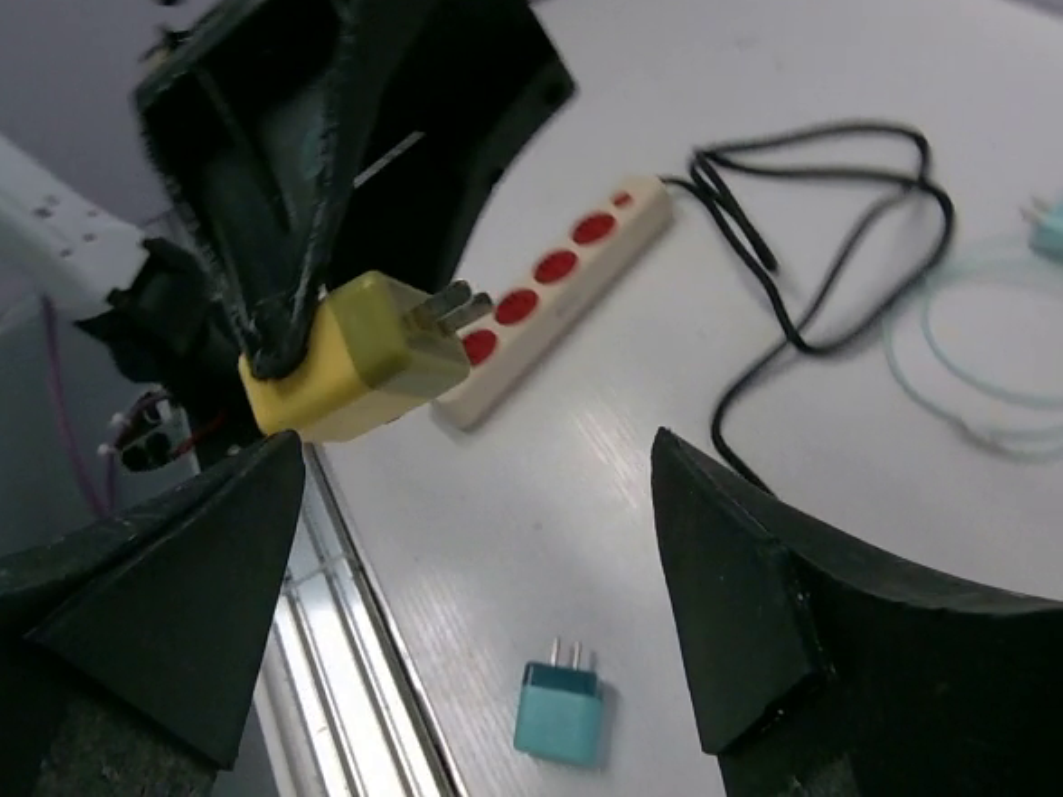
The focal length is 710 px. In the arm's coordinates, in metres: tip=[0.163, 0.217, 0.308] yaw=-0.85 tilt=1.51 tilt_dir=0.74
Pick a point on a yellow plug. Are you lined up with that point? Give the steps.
Yellow plug: pixel (385, 353)
Going straight down, the gripper lands at: (655, 709)
Offset right in the picture ~ -0.018 m
Offset up in the picture ~ 0.022 m
Picture right, in the arm's axes = (cos(yaw), sin(yaw)) = (cos(-0.85), sin(-0.85)) = (0.660, -0.751)
Picture up, in the arm's axes = (-sin(yaw), cos(yaw)) = (0.751, 0.660)
Move = offset right * picture right + offset up * picture up = -0.018 * (0.660, -0.751) + 0.022 * (0.751, 0.660) = (0.005, 0.028) m
New position = tip + move = (0.163, 0.217) + (0.005, 0.028) = (0.168, 0.245) m
Length of the move = sqrt(0.005**2 + 0.028**2) = 0.028 m
Lined up (within 0.02 m)? 0.028 >= 0.02, so no
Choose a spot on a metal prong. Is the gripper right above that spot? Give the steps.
Metal prong: pixel (478, 308)
Going straight down, the gripper lands at: (655, 709)
Offset right in the picture ~ -0.003 m
Offset up in the picture ~ 0.047 m
Picture right, in the arm's axes = (cos(yaw), sin(yaw)) = (cos(-0.85), sin(-0.85)) = (0.660, -0.751)
Picture up, in the arm's axes = (-sin(yaw), cos(yaw)) = (0.751, 0.660)
Move = offset right * picture right + offset up * picture up = -0.003 * (0.660, -0.751) + 0.047 * (0.751, 0.660) = (0.033, 0.033) m
New position = tip + move = (0.163, 0.217) + (0.033, 0.033) = (0.196, 0.250) m
Length of the move = sqrt(0.033**2 + 0.033**2) = 0.047 m
Lined up (within 0.02 m)? 0.047 >= 0.02, so no
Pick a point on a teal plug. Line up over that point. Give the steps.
Teal plug: pixel (563, 707)
Going straight down, the gripper lands at: (655, 709)
Offset right in the picture ~ -0.044 m
Offset up in the picture ~ -0.001 m
Picture right, in the arm's axes = (cos(yaw), sin(yaw)) = (cos(-0.85), sin(-0.85)) = (0.660, -0.751)
Picture up, in the arm's axes = (-sin(yaw), cos(yaw)) = (0.751, 0.660)
Move = offset right * picture right + offset up * picture up = -0.044 * (0.660, -0.751) + (-0.001) * (0.751, 0.660) = (-0.030, 0.032) m
New position = tip + move = (0.163, 0.217) + (-0.030, 0.032) = (0.133, 0.249) m
Length of the move = sqrt((-0.030)**2 + 0.032**2) = 0.044 m
Already lined up (within 0.02 m)? 0.044 >= 0.02, so no
